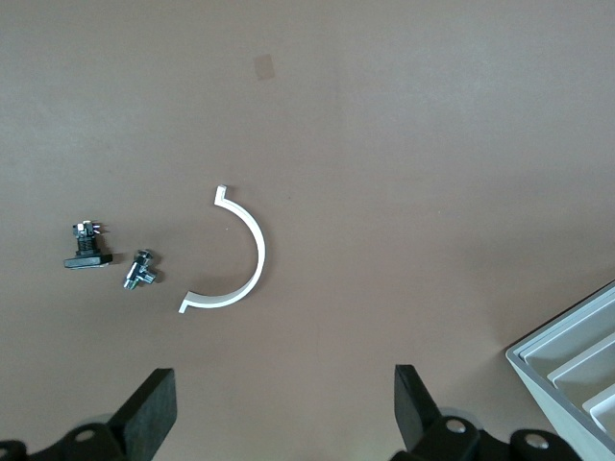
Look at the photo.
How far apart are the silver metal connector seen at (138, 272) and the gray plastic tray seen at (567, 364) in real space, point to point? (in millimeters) 608 millimeters
